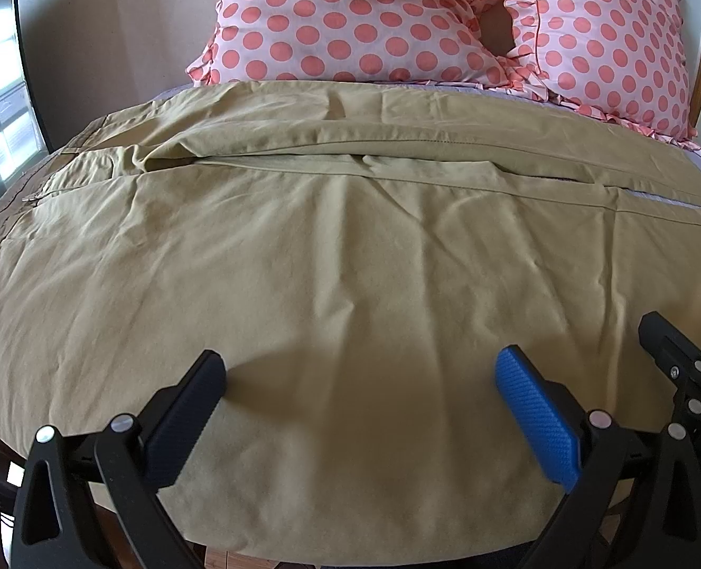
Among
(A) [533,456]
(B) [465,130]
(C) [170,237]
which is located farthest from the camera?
(B) [465,130]

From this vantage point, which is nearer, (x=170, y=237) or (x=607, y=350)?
(x=607, y=350)

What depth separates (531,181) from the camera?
193 millimetres

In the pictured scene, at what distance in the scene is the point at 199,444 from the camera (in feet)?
0.315

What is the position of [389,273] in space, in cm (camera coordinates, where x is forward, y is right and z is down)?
(14.6, 1.8, -0.5)

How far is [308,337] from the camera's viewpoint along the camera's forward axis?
0.411 feet

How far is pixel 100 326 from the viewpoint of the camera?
0.126 m

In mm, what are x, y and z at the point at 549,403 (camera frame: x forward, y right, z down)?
(72, 54, 34)

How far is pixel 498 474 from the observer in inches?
3.37

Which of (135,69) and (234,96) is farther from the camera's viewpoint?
(135,69)

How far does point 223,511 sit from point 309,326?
3.12 inches

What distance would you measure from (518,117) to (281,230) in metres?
0.273

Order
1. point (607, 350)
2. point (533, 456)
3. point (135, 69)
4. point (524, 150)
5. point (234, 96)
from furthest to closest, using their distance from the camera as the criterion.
point (135, 69)
point (234, 96)
point (524, 150)
point (607, 350)
point (533, 456)

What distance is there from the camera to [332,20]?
0.307 m

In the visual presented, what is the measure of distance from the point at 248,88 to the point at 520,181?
32.4 centimetres

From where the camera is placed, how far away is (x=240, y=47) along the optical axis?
1.049ft

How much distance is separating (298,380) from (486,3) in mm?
616

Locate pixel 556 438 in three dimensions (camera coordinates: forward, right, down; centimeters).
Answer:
(6.4, 5.2, 4.1)

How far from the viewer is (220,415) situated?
0.104 m

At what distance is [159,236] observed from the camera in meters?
0.170

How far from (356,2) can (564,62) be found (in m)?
0.308

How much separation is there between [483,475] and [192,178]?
23.7 cm

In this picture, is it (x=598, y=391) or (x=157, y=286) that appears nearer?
(x=598, y=391)
